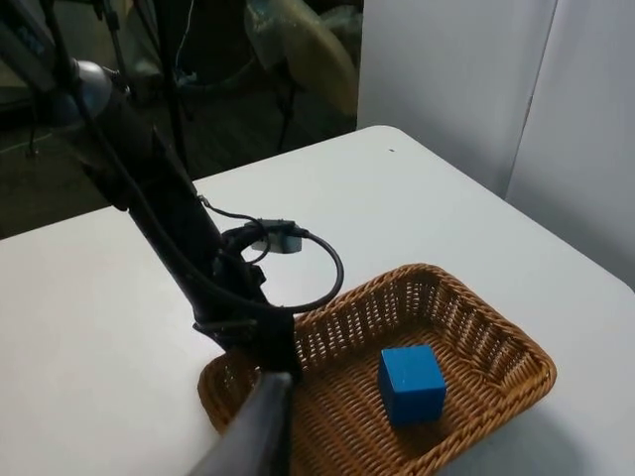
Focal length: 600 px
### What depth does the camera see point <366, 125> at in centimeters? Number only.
122.6

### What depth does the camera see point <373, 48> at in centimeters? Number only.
111.8

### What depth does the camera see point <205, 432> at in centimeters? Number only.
57.3

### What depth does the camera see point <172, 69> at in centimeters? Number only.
134.8

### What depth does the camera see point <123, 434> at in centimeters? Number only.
56.9

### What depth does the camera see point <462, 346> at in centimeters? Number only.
64.5

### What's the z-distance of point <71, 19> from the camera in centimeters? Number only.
237.2

